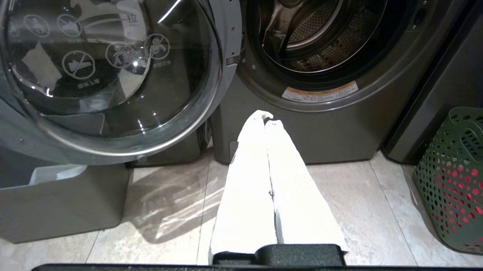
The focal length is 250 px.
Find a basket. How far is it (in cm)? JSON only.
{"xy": [448, 172], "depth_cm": 77.0}
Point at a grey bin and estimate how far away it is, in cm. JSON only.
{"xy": [62, 200], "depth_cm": 67.1}
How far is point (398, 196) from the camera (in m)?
0.93
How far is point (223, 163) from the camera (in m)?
1.02
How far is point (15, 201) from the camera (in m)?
0.64
